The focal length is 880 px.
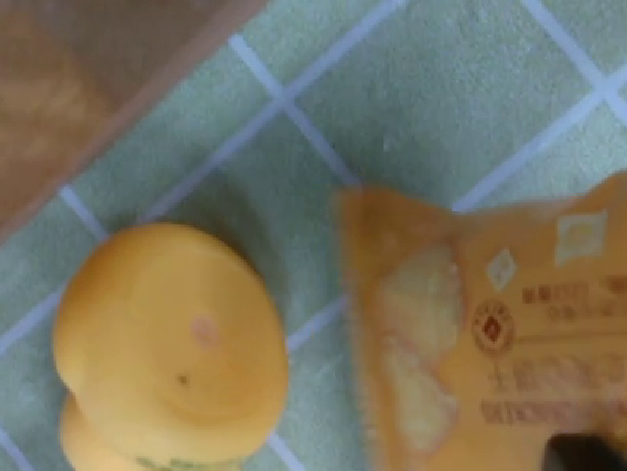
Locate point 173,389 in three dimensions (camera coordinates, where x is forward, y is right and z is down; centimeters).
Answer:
(15.4, -2.5, 2.7)

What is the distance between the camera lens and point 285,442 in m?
0.20

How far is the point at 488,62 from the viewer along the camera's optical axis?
0.19m

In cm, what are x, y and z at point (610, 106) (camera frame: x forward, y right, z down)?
(18.6, 6.1, -2.6)

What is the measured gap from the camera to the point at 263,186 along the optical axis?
0.638ft

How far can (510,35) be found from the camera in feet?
0.61

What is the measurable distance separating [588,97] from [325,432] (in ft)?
0.30

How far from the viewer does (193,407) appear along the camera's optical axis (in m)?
0.15

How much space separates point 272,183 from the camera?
194 mm

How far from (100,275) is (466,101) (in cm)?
8.5

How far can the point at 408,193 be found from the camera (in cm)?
19.0

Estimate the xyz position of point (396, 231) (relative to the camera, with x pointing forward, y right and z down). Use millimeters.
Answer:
(177, 17, -1)

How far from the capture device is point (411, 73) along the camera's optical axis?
19.0 centimetres

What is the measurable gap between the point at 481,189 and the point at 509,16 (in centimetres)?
3.6

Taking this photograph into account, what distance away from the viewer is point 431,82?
0.19 m

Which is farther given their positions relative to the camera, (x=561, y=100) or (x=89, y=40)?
(x=561, y=100)

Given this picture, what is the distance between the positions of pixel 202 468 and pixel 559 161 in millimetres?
96

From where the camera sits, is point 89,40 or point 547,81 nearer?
point 89,40

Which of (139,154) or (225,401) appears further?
(139,154)

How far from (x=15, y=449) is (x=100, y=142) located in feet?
0.25

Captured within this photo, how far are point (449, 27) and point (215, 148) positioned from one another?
2.20 inches
